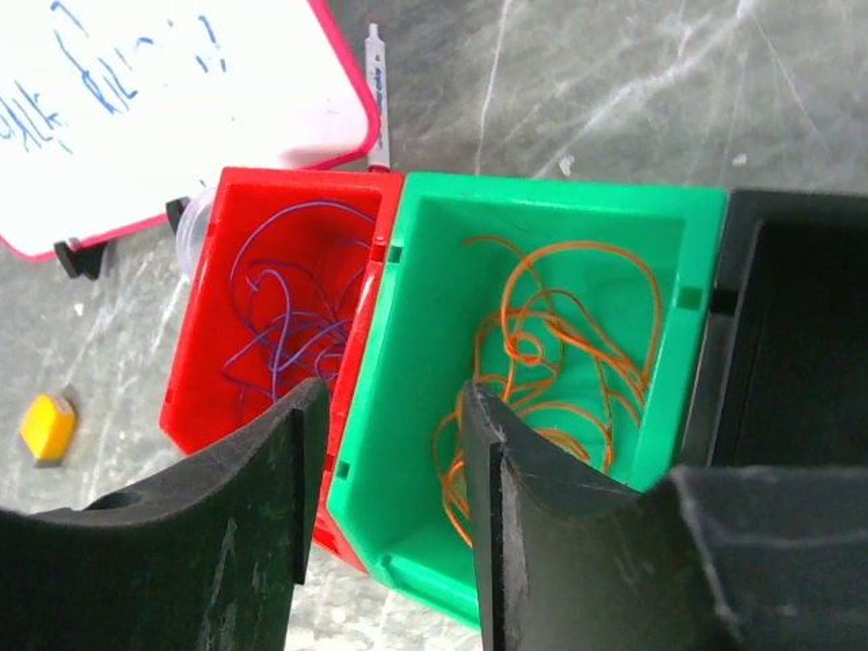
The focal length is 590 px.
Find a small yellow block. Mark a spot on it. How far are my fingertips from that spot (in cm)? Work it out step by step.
Where the fingertips would meet: pixel (394, 396), depth ≈ 14.9 cm
Small yellow block: pixel (49, 419), depth ≈ 47.6 cm
Forward = object depth − fingertip depth = 47.6 − 14.9 = 32.7 cm
Right of the fingertips ≈ -29.4 cm
Down from the fingertips ≈ 6.0 cm
Straight-line distance = √(forward² + right² + down²) = √(32.7² + (-29.4)² + 6.0²) = 44.4 cm
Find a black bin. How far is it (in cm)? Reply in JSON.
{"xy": [840, 379], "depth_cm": 21.6}
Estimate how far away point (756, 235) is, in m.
0.169
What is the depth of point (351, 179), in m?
0.259
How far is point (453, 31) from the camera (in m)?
0.341
